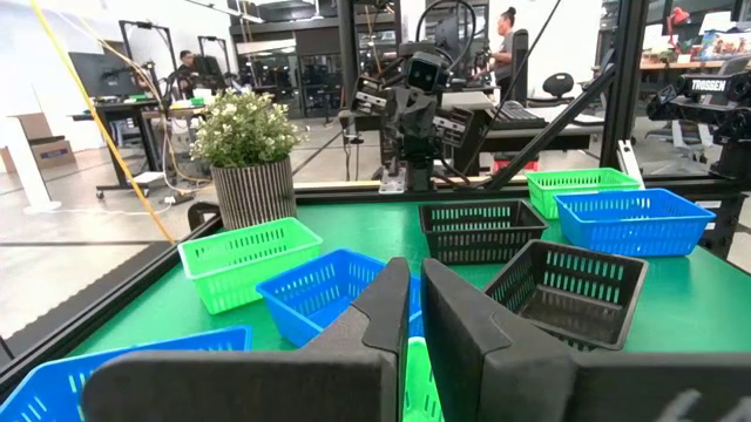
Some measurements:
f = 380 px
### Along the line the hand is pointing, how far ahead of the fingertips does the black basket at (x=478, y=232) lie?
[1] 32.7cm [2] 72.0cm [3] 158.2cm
[1]

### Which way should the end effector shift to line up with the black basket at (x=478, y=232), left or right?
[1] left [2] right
[2]

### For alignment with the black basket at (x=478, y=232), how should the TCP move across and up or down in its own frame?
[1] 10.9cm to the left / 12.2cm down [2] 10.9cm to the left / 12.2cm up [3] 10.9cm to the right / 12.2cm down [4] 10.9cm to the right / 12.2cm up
[3]

